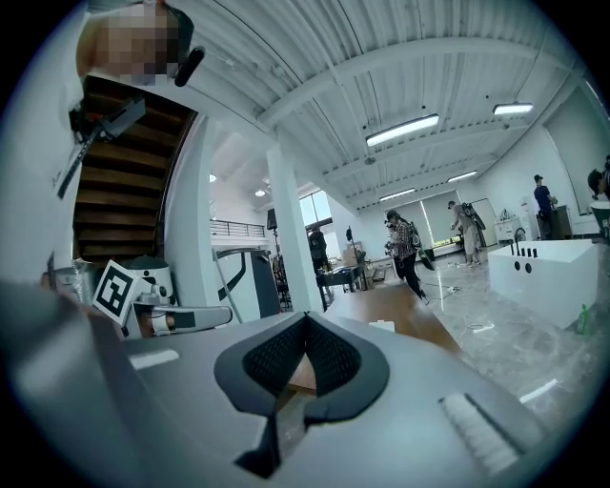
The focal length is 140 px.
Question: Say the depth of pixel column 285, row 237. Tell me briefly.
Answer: Close to 1.53 meters.

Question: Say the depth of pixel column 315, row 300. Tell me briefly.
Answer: Close to 1.45 meters.

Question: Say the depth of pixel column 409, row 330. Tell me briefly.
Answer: Close to 0.44 meters.

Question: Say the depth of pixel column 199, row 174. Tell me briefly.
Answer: Close to 0.92 meters.

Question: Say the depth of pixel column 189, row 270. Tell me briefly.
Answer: Close to 0.97 meters.

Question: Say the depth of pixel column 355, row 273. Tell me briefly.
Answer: Close to 1.96 meters.

